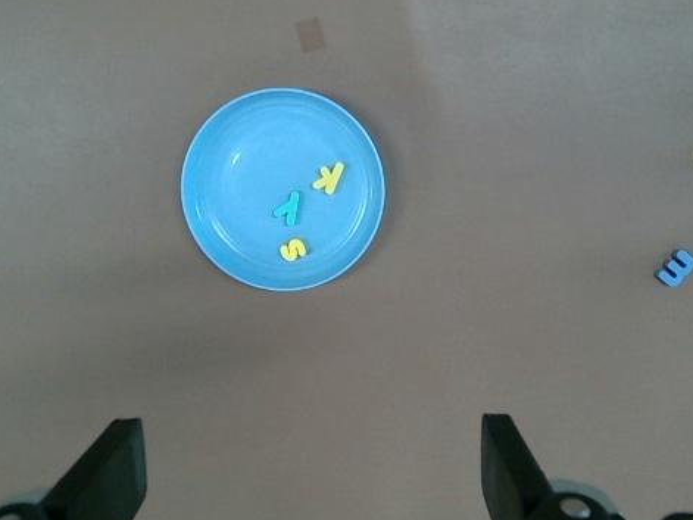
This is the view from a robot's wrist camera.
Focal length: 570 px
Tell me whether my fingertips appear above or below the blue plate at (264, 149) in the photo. The fingertips appear below the blue plate at (264, 149) in the photo.
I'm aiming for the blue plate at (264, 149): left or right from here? left
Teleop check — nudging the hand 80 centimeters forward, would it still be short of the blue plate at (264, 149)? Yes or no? No.
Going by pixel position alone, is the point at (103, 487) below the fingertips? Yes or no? Yes.
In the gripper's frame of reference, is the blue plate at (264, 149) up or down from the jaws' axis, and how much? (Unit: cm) Around 8.8 centimeters up, I think.
